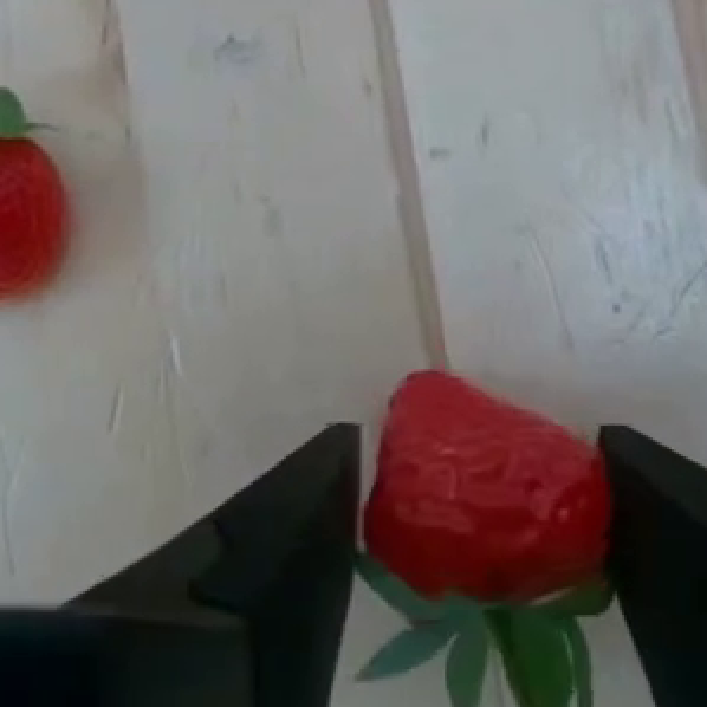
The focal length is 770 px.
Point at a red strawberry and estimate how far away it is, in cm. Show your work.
Pixel: (488, 511)
Edge pixels: (379, 471), (609, 525)
Size in the image = √((609 - 379)² + (525 - 471)²) = 236 px
Real size ≈ 2.9 cm
Distance from the camera = focal length × real size / size in the image = 770 × 2.9 / 236 = 9.5 cm
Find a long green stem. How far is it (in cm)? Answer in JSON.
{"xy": [497, 639], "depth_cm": 11.2}
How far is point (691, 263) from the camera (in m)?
0.117
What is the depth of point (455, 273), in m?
0.119
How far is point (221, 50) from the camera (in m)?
0.123
